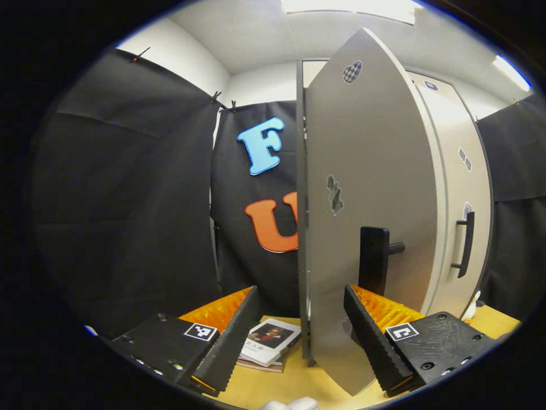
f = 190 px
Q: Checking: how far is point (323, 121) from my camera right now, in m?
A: 0.263 m
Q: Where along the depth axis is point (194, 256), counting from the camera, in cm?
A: 75.3 cm
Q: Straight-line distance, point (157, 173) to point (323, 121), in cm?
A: 62.3 cm
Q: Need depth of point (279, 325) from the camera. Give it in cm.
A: 56.0 cm
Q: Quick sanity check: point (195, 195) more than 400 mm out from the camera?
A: Yes
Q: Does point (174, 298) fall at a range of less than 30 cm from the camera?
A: No
